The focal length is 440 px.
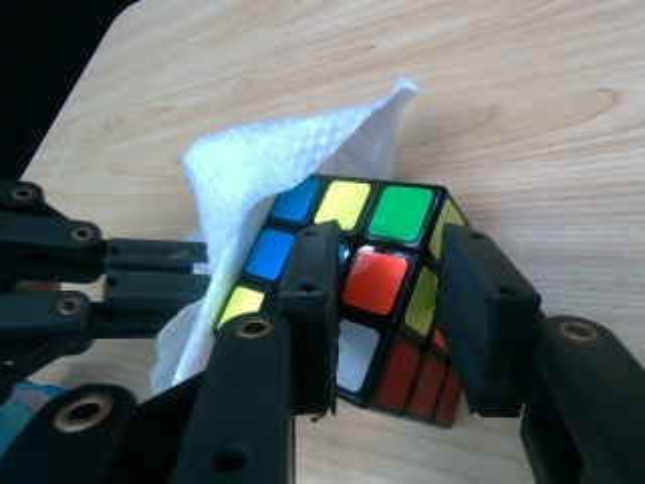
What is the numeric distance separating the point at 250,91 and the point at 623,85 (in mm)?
213

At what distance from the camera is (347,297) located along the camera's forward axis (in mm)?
95

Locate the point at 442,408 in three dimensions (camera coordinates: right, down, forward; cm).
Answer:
(3.5, 4.8, 12.4)

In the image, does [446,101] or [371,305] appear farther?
[446,101]

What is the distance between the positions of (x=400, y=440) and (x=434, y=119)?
0.13 meters

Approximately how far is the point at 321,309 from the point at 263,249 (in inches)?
1.89

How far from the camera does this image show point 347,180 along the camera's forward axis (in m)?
0.11

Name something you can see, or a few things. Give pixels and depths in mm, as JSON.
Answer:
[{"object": "cube", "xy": [394, 216], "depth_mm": 97}, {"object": "wipe", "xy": [273, 168], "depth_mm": 123}]

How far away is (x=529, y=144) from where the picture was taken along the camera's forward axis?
16.1 cm

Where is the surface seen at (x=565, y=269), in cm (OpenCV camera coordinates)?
(7.7, 0.9, 13.5)

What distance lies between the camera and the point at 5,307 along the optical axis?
0.11 meters

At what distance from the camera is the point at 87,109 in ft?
1.50

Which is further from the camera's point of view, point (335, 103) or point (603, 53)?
point (335, 103)

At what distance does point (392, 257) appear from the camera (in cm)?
9.4

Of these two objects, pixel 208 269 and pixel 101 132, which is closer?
pixel 208 269

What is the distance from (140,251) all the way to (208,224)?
0.02m

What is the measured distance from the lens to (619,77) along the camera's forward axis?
151 mm

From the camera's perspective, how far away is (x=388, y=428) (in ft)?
0.47
